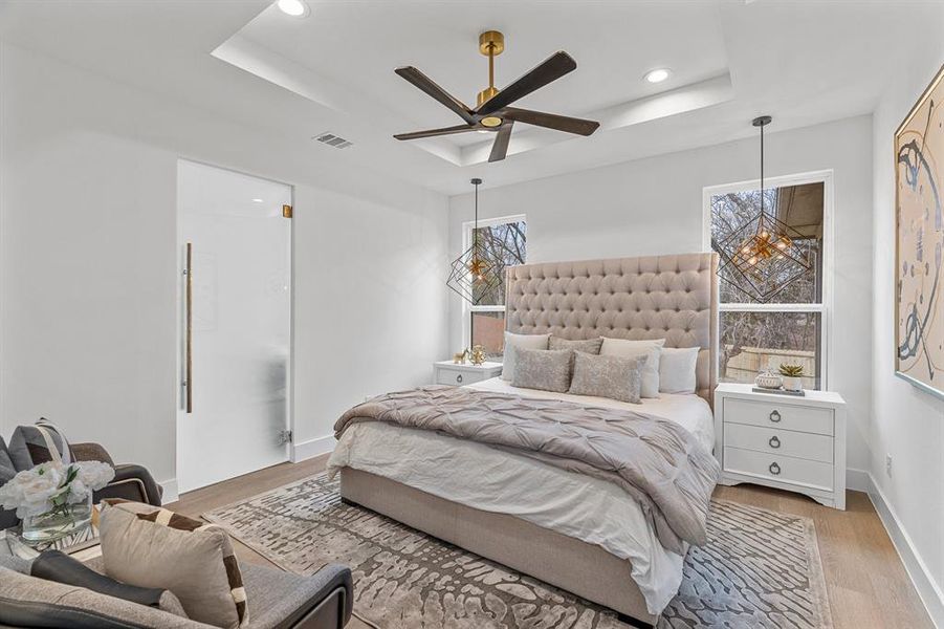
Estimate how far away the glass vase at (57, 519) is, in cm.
143.8
